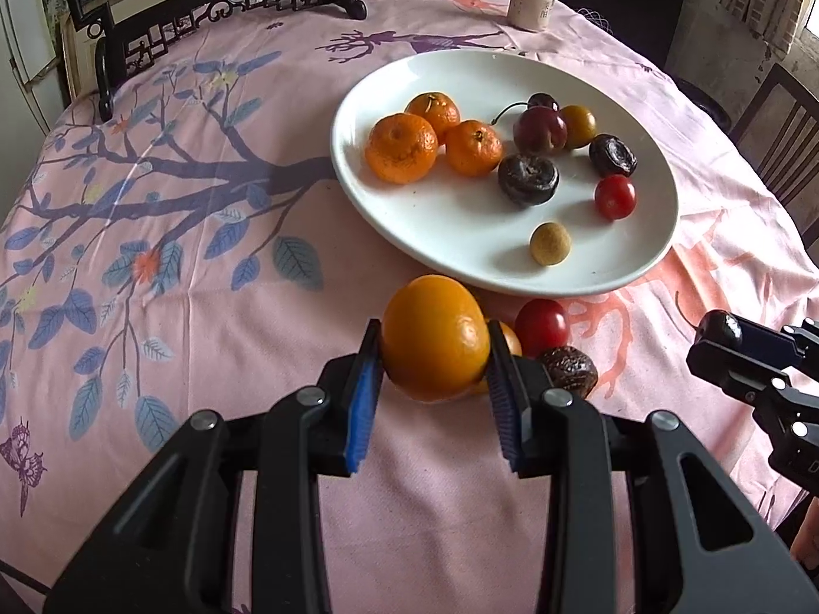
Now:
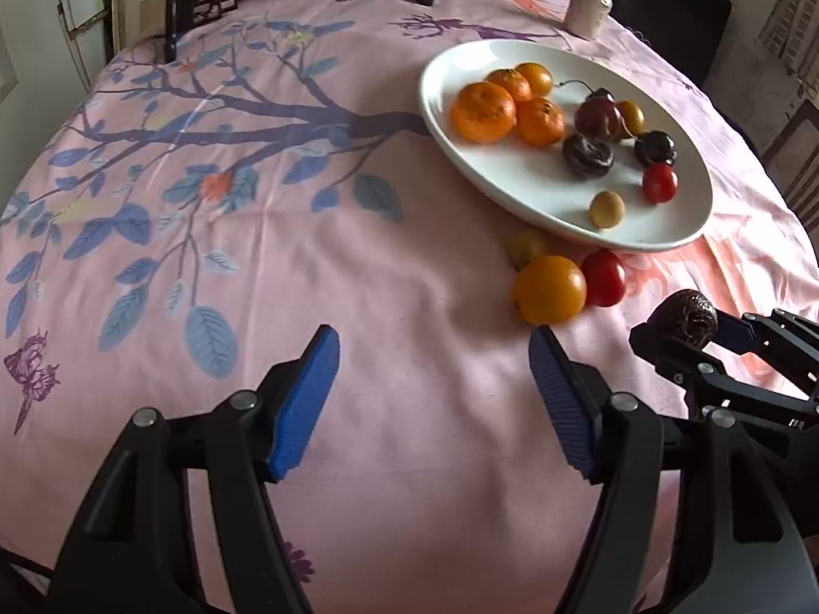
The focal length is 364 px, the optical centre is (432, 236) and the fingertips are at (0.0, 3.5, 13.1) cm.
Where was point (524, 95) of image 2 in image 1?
[451, 121]
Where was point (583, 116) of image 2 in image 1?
[523, 130]
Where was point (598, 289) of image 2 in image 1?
[534, 342]
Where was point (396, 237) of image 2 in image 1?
[317, 307]
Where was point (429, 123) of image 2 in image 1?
[337, 176]
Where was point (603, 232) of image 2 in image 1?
[546, 271]
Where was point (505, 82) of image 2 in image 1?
[427, 111]
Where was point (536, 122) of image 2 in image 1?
[466, 151]
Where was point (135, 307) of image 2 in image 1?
[93, 397]
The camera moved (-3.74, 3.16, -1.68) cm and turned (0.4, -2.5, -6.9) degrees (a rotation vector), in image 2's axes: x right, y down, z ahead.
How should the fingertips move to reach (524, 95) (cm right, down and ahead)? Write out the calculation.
Same point in image 1: (451, 121)
Lens distortion: too large to triangulate
Estimated depth ≈ 25.3 cm
Right of the camera ≈ 6.9 cm
Down from the camera ≈ -10.6 cm
Offset = (right, down, depth) - fingertips = (6.9, -10.6, 25.3) - (0.0, 3.5, 13.1) = (6.9, -14.1, 12.2) cm
Would the fingertips close on that exact spot? no
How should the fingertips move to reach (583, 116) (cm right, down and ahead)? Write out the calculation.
Same point in image 1: (523, 130)
Lens distortion: too large to triangulate
Estimated depth ≈ 25.8 cm
Right of the camera ≈ 11.9 cm
Down from the camera ≈ -9.4 cm
Offset = (right, down, depth) - fingertips = (11.9, -9.4, 25.8) - (0.0, 3.5, 13.1) = (11.9, -12.9, 12.7) cm
Would the fingertips close on that exact spot? no
